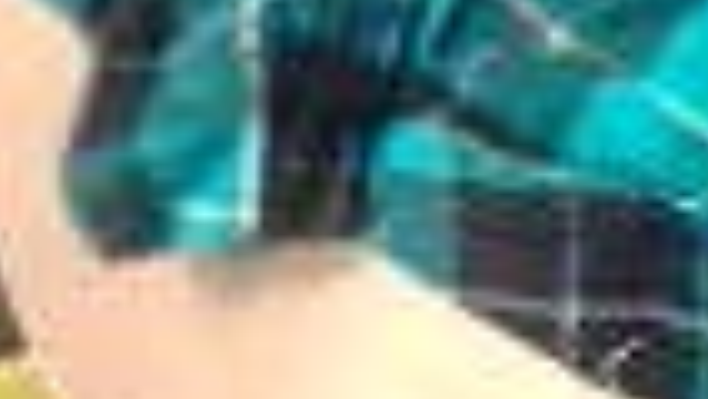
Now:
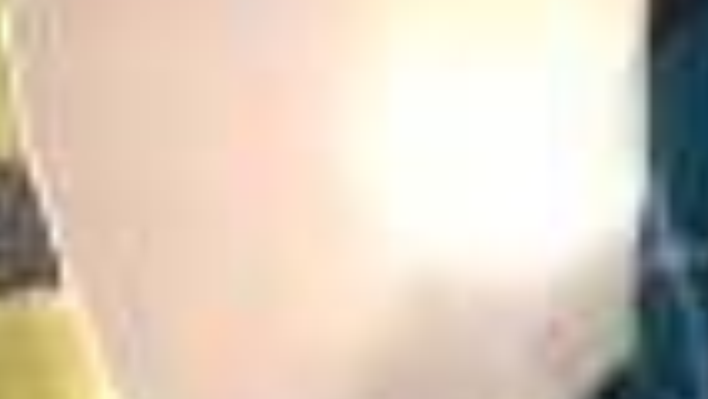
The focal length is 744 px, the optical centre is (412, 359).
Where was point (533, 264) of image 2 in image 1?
hidden
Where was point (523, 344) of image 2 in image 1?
hidden
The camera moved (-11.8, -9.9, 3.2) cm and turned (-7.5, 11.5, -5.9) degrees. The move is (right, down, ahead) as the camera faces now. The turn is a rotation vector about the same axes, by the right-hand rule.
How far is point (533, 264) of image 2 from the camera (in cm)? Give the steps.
In image 1: hidden, so can't triangulate
Depth by eye ≈ 13.6 cm
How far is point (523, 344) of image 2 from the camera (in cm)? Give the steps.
In image 1: hidden, so can't triangulate
Depth by eye ≈ 14.0 cm
